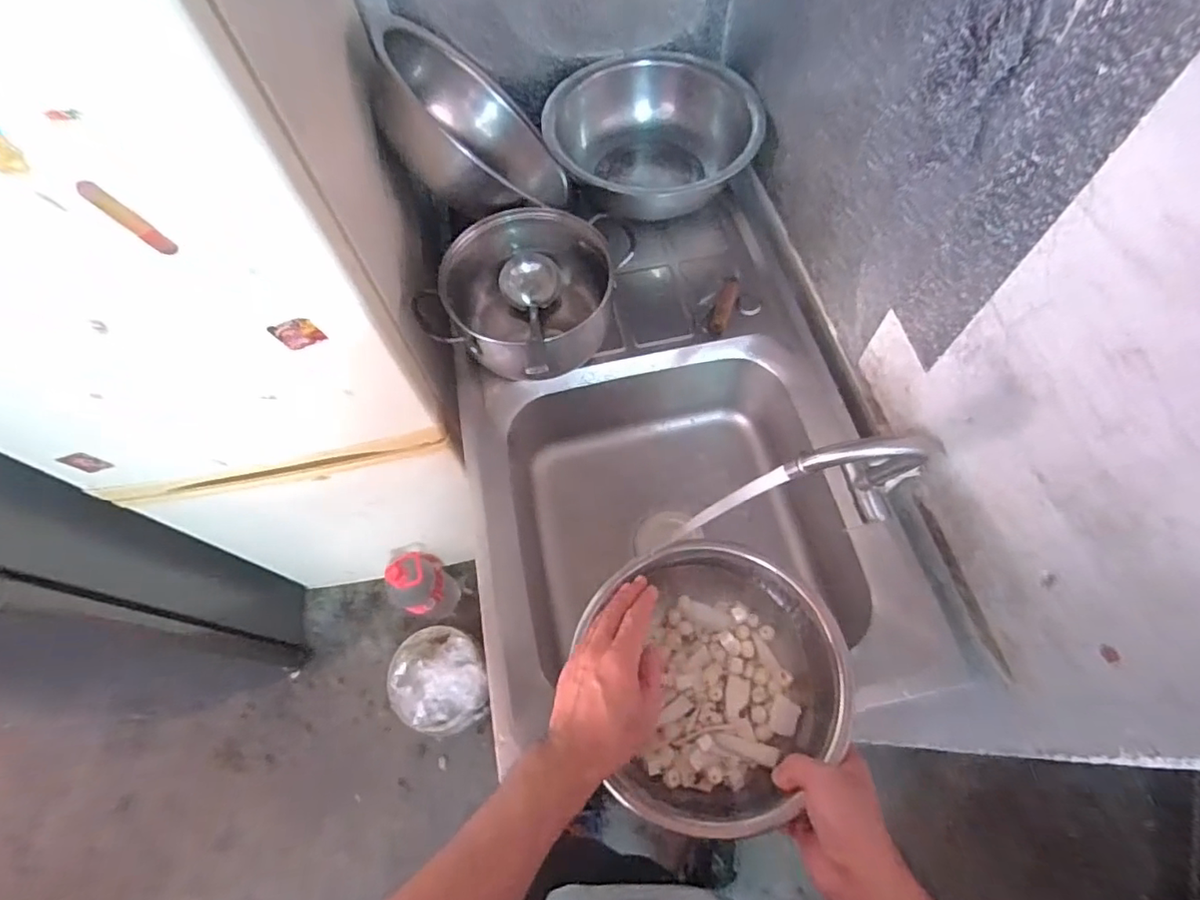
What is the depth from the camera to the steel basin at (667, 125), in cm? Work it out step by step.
Opposite edges: (540, 132), (766, 132)
True size across the line of sight ~ 37.0 cm
Apparent size = 766 - 540 = 226 px
Focal length ~ 560 px
Distance from the camera = focal length * true size / apparent size = 560 * 37.0 / 226 = 91.7 cm
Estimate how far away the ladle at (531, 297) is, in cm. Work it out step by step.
Opposite edges: (544, 254), (527, 375)
True size across the line of sight ~ 16.5 cm
Apparent size = sqrt((544 - 527)**2 + (375 - 254)**2) = 122 px
Distance from the camera = focal length * true size / apparent size = 560 * 16.5 / 122 = 75.7 cm
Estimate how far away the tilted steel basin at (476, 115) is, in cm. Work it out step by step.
Opposite edges: (365, 14), (561, 208)
True size across the line of sight ~ 40.7 cm
Apparent size = sqrt((561 - 365)**2 + (208 - 14)**2) = 276 px
Distance from the camera = focal length * true size / apparent size = 560 * 40.7 / 276 = 82.6 cm
